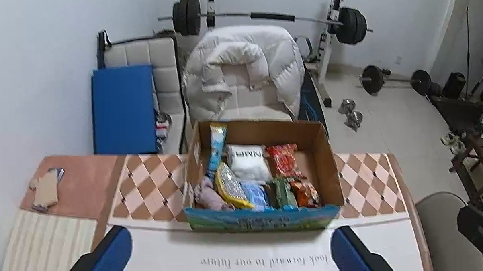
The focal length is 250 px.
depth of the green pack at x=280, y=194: 0.54 m
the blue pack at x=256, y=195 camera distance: 0.56 m
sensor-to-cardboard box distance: 0.56 m
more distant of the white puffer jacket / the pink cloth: the white puffer jacket
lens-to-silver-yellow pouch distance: 0.54 m
